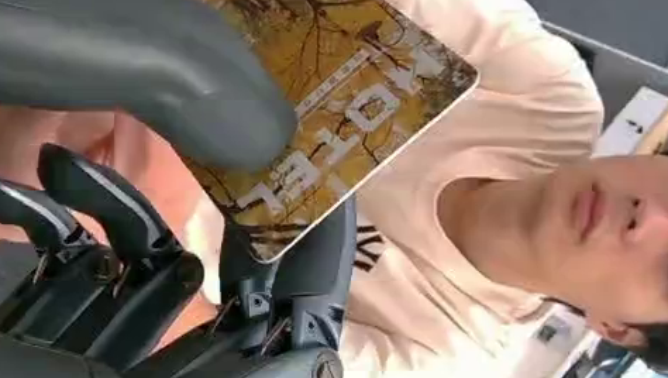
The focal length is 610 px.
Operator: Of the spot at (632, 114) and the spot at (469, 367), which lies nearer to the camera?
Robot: The spot at (469, 367).
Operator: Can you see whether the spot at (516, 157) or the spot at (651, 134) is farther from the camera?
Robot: The spot at (651, 134).
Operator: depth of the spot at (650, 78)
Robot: Roughly 310 cm.
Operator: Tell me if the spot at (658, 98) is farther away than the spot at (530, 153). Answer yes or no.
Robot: Yes.
